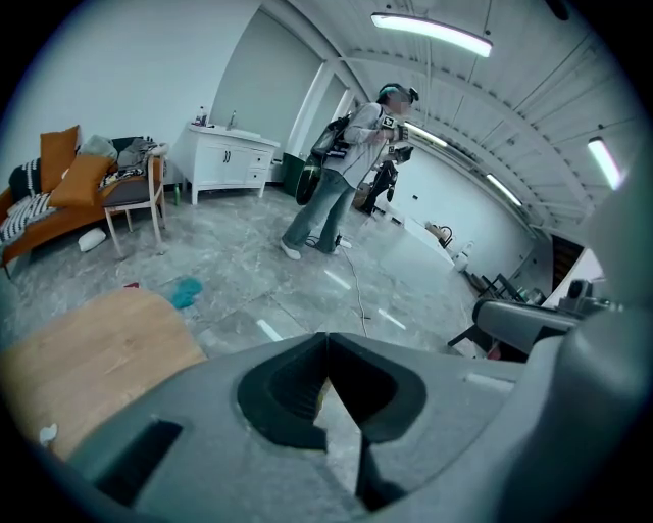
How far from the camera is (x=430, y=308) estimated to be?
1.60 meters

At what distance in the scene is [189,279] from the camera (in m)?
0.77

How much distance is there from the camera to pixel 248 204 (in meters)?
1.77

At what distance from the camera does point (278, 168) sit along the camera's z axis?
2.46 m

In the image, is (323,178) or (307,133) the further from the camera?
(307,133)

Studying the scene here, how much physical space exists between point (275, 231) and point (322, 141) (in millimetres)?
962

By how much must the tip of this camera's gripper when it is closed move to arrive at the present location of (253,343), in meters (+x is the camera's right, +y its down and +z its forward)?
(-0.375, 0.401, 0.576)

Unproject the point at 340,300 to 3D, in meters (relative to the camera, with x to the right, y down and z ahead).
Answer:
(0.119, 0.356, 1.173)

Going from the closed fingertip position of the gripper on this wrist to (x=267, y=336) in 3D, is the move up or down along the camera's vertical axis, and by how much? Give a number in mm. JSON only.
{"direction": "down", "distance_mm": 385}

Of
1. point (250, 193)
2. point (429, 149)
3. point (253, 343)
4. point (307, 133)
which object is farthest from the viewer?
point (429, 149)

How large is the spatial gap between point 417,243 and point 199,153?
245.7cm

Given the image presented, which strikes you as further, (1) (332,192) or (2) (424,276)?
(2) (424,276)

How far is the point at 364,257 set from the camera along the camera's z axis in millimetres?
1910

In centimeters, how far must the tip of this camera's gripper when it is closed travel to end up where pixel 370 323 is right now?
116.0

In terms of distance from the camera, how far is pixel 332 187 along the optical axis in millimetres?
1068

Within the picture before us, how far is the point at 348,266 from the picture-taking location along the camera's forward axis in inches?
63.17

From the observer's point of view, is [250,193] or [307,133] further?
[307,133]

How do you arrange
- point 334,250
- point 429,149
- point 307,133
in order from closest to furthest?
point 334,250 < point 307,133 < point 429,149

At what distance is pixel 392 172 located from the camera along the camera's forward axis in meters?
3.14

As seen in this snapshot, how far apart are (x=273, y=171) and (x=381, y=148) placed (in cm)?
210.7

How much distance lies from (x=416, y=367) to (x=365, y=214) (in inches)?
161.43

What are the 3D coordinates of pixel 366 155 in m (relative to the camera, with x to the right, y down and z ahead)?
(0.292, -0.697, 0.949)

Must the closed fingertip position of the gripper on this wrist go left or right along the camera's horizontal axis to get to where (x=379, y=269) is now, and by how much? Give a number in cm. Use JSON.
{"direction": "right", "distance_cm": 65.8}

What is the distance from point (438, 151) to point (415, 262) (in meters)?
4.10

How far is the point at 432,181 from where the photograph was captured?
3911 millimetres

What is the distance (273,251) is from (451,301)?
2.70 meters

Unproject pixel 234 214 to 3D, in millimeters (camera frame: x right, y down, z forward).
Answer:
(-981, -447, 1495)
